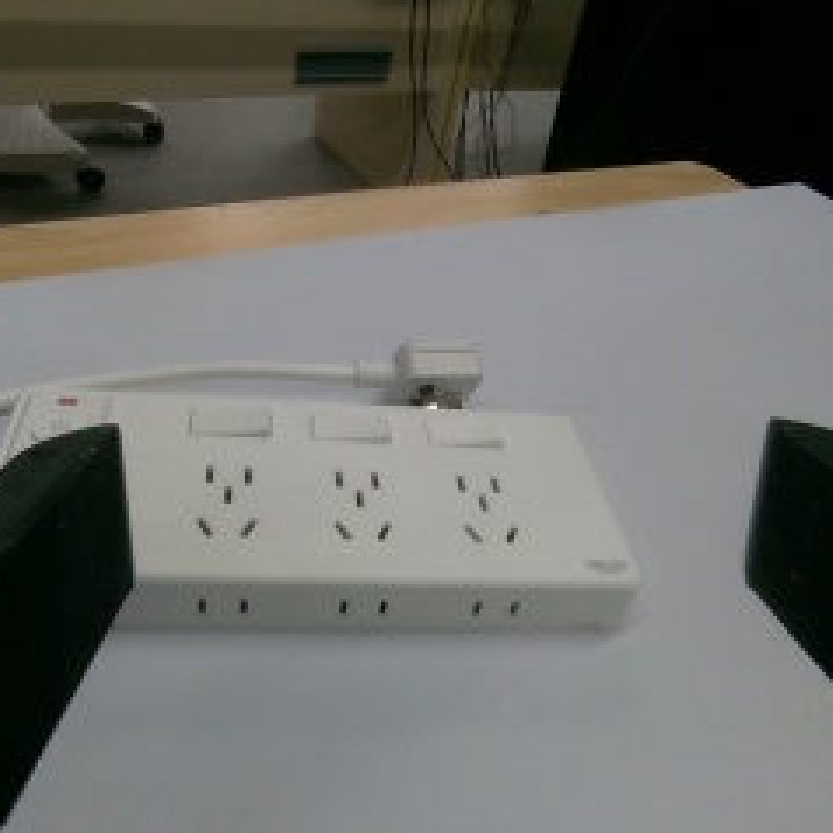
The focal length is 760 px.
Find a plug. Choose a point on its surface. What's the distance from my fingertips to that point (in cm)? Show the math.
Where the fingertips would meet: at (422, 467), depth ≈ 11.4 cm
Plug: at (432, 372), depth ≈ 31.0 cm
Forward = object depth - fingertip depth = 31.0 - 11.4 = 19.6 cm
Right of the fingertips ≈ 2.1 cm
Down from the fingertips ≈ -2.6 cm
Distance = √(forward² + right² + down²) = √(19.6² + 2.1² + (-2.6)²) = 19.9 cm
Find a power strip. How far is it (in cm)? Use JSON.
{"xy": [334, 516], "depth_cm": 25.1}
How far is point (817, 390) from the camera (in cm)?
40.2
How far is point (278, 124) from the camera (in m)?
2.279
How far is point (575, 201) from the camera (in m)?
0.595
